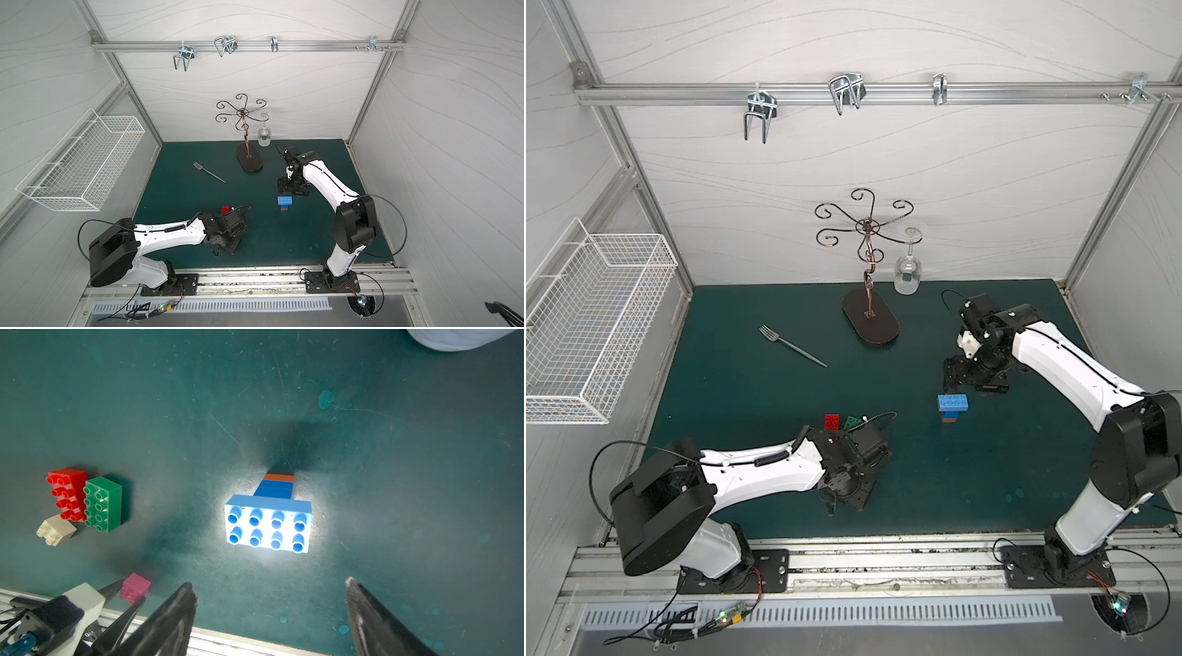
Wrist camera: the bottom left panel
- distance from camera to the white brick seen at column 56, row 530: 27.8 centimetres
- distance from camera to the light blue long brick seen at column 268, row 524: 13.1 centimetres
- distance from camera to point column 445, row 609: 21.9 centimetres
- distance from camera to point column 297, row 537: 13.0 centimetres
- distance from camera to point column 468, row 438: 16.2 centimetres
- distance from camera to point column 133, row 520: 26.9 centimetres
